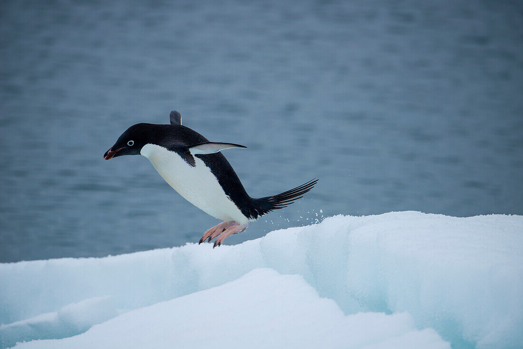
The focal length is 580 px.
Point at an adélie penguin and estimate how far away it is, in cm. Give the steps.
Position in the image: (200, 173)
Edge pixels: (127, 130), (265, 213)
Apparent size = sqrt((265 - 127)^2 + (213 - 130)^2) = 161 px
True size ≈ 37.0 cm
Distance from the camera = focal length * true size / apparent size = 580 * 37.0 / 161 = 133.3 cm
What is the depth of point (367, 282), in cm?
122.1
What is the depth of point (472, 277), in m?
1.037
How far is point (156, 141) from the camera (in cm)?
131.2
